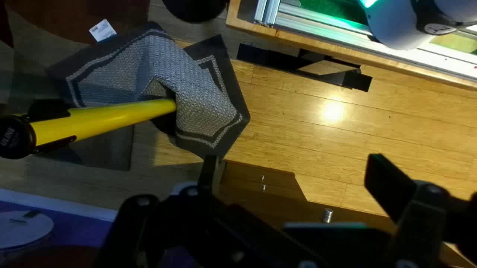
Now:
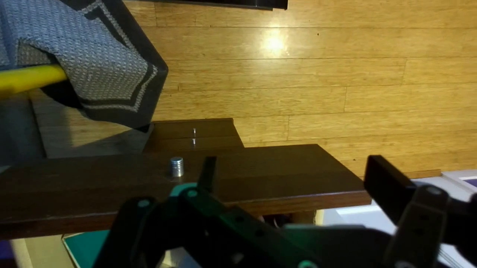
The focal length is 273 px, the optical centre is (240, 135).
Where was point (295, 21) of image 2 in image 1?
[370, 101]
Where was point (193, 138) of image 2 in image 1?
[264, 184]
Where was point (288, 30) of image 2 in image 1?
[362, 108]
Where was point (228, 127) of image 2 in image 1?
[292, 180]
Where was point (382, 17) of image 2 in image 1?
[455, 114]
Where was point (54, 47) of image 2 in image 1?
[177, 87]
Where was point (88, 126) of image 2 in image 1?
[171, 150]
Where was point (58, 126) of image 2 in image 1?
[148, 145]
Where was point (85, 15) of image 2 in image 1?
[199, 64]
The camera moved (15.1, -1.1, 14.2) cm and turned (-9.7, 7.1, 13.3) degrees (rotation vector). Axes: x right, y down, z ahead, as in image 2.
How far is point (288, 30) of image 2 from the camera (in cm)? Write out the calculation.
In image 1: (362, 108)
Lens distortion: small
Without the rotation = (362, 108) rotated by (9.7, -7.1, -13.3) degrees = (313, 39)
Disparity in x = 313 - 288 = 25 px
Pixels from centre = 313 - 240 = 73 px
Depth = (focal length × move right - pixels from centre × move ahead) / disparity = (273 × 15.1 - 73 × 14.2) / 25 = (4122.3 - 1036.6) / 25 = 3085.7 / 25 = 123.4 cm
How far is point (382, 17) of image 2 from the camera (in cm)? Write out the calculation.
In image 1: (455, 114)
Lens distortion: small
Without the rotation = (455, 114) rotated by (9.7, -7.1, -13.3) degrees = (397, 27)
Disparity in x = 397 - 382 = 15 px
Pixels from centre = 397 - 240 = 157 px
Depth = (focal length × move right - pixels from centre × move ahead) / disparity = (273 × 15.1 - 157 × 14.2) / 15 = (4122.3 - 2229.4) / 15 = 1892.9 / 15 = 126.2 cm
